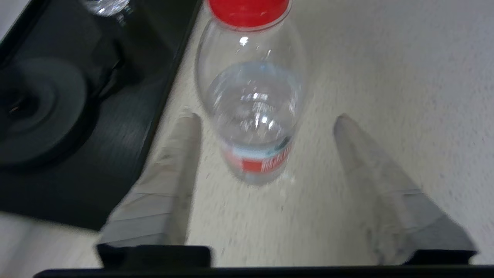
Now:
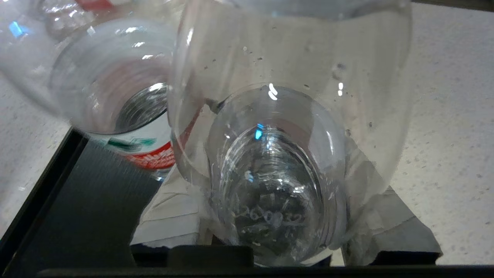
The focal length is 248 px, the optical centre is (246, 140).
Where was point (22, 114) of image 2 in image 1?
out of view
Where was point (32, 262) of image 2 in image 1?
[26, 58]
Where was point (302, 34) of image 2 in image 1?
out of view
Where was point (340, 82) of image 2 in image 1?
out of view
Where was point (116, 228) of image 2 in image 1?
[76, 39]
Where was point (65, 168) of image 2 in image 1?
[42, 15]
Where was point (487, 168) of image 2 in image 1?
out of view
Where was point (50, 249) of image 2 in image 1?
[36, 52]
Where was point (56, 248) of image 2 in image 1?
[40, 51]
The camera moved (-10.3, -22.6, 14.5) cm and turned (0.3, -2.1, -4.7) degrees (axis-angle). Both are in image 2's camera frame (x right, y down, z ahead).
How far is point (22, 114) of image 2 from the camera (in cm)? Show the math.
Match in image 1: out of view, so can't triangulate
Depth ≈ 23.8 cm
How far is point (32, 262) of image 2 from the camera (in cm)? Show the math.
Match in image 1: (26, 58)
Lens distortion: small
Corrected for the turn = (26, 58) rotated by (-0.3, 2.1, 4.7) degrees = (49, 45)
Disparity in y = 45 − 262 = -217 px
Pixels from centre = 45 − 140 = -95 px
Depth = (focal length × move down − pixels from centre × move ahead) / disparity = (248 × (-22.6) − (-95) × 14.5) / (-217) = (-5604.8 − (-1377.5)) / (-217) = -4227.3 / (-217) = 19.5 cm
